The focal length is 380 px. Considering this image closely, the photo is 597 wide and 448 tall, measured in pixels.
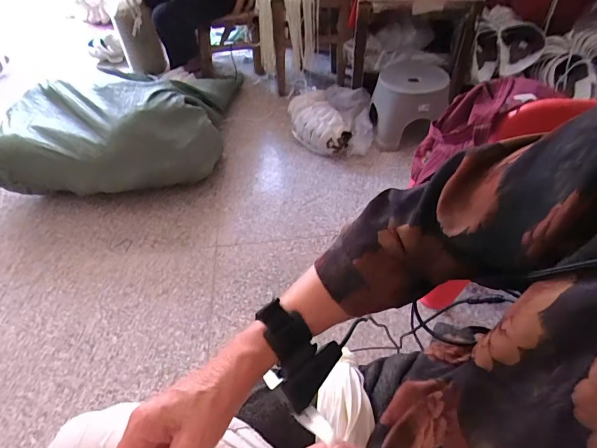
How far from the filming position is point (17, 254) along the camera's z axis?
117.4cm

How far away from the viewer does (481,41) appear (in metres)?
1.478

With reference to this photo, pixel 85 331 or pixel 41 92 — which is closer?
pixel 85 331

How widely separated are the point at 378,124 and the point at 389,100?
0.097m

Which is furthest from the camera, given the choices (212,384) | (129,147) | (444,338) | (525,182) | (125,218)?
(125,218)

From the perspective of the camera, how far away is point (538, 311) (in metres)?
0.232

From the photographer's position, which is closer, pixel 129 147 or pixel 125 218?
pixel 129 147

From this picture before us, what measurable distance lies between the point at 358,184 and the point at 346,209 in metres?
0.134

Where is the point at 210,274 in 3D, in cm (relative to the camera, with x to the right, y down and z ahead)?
(-25.6, 14.6, 110.8)

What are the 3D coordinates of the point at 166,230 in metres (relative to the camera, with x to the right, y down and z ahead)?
(-0.427, 0.021, 1.233)

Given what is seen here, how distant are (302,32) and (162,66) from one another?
0.792 meters

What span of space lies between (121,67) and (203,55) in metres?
0.475

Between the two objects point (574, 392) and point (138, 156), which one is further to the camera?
point (138, 156)

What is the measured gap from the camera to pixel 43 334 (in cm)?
99.0

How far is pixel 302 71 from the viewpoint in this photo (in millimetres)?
1999

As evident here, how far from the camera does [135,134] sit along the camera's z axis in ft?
3.675

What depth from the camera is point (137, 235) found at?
1223 millimetres

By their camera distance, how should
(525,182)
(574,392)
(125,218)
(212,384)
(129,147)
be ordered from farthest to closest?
(125,218) > (129,147) > (212,384) > (525,182) > (574,392)

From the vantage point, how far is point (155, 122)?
44.49 inches

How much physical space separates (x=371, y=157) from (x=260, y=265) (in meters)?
0.629

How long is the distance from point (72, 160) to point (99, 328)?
51.9 cm

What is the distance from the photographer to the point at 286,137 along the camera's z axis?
5.097 feet

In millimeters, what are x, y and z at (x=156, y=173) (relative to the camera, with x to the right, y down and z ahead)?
(-461, -164, 1241)
